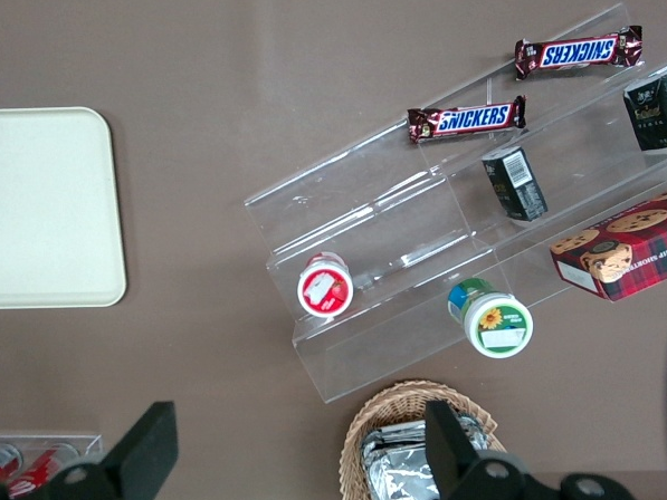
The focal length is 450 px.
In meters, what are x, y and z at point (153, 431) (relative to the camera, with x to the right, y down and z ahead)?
(-0.049, 0.050, 0.122)

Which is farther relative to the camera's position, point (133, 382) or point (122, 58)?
point (133, 382)

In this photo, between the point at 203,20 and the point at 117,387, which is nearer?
the point at 203,20

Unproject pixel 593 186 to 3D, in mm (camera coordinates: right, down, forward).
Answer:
(323, -78, 555)

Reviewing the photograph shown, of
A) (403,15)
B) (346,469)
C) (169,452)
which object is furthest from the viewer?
(346,469)

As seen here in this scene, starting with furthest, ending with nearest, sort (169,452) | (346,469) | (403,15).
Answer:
(346,469) → (403,15) → (169,452)

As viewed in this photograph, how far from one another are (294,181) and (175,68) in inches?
7.74

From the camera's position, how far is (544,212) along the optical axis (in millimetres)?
449

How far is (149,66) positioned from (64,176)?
17.8 cm

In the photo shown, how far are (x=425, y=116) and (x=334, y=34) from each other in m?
0.15

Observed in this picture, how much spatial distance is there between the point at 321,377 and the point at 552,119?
1.363 feet

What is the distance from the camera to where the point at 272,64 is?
0.54 meters

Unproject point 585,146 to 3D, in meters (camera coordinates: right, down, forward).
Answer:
(0.311, -0.127, 0.551)

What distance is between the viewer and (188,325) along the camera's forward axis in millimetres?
600

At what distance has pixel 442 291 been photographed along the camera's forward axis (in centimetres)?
52.7

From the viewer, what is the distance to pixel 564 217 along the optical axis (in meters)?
0.55

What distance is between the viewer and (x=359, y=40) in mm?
537

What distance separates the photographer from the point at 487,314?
34.8cm

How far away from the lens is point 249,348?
1.985 ft

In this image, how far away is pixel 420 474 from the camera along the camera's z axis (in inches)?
21.11

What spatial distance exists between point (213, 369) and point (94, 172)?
30.1 centimetres

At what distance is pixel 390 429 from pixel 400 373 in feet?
0.24
